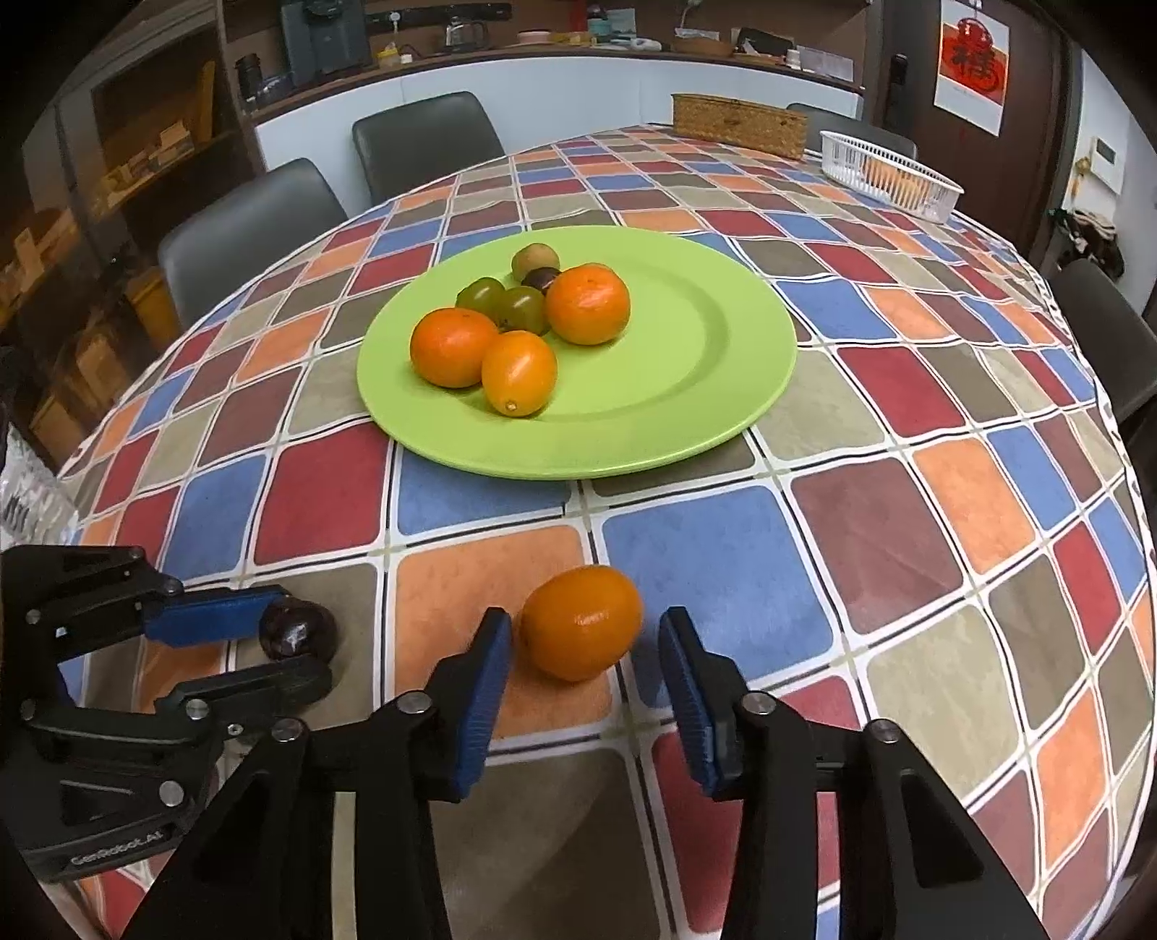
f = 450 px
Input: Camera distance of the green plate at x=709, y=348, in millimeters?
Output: 201 millimeters.
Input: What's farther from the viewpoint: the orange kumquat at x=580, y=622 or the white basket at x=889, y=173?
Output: The white basket.
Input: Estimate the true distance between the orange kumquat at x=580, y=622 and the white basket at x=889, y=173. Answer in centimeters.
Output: 74.2 centimeters.
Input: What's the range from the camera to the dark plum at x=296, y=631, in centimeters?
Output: 11.6 centimeters.
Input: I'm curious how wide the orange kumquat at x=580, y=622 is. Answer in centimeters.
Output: 3.6 centimeters.
